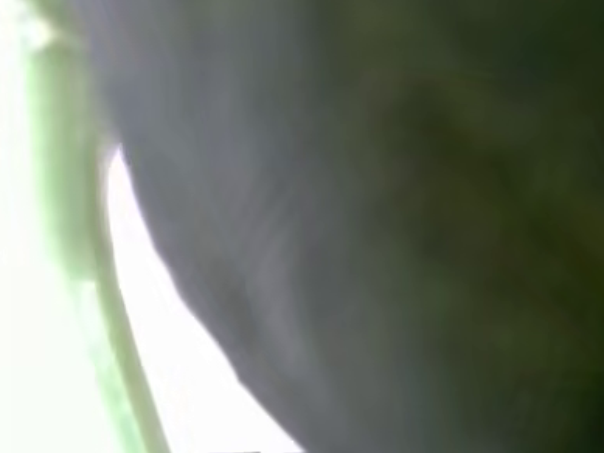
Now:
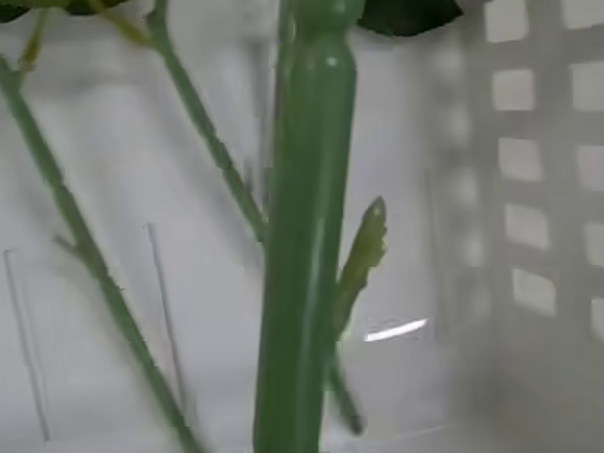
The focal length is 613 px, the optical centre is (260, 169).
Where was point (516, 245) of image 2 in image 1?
out of view
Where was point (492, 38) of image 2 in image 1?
out of view
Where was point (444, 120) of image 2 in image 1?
out of view
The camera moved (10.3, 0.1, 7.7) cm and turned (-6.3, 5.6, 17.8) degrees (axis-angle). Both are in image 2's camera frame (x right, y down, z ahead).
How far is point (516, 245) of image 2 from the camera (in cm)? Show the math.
Same point in image 1: out of view, so can't triangulate
Depth by eye ≈ 22.5 cm
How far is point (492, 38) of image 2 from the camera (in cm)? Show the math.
Same point in image 1: out of view, so can't triangulate
Depth by eye ≈ 21.3 cm
